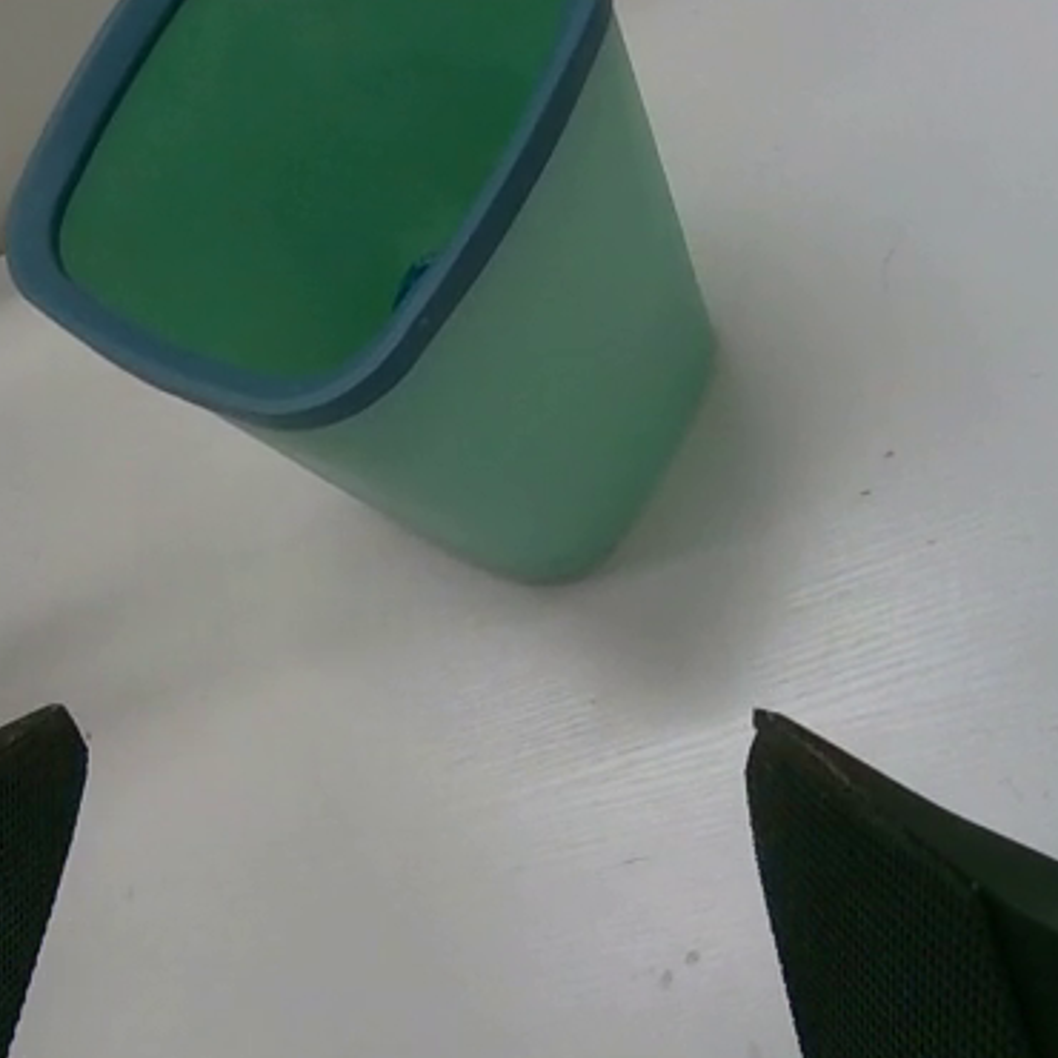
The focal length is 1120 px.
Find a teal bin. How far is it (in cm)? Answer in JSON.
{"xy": [338, 195], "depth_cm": 54.3}
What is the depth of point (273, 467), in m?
0.685
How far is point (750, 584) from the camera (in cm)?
54.9
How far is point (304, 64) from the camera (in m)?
0.484
